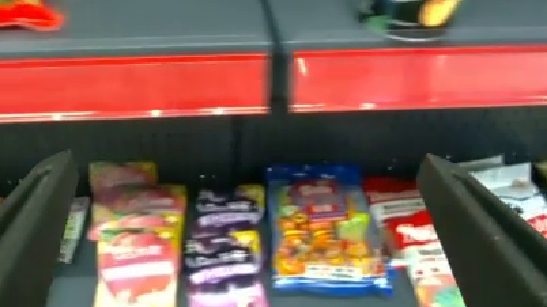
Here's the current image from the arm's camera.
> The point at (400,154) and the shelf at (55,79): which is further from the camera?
point at (400,154)
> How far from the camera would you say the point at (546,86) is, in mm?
338
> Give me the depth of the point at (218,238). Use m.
0.672
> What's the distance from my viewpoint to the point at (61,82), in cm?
29.1
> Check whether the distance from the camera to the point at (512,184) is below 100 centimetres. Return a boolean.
true
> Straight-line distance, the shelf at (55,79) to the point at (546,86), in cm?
33.7
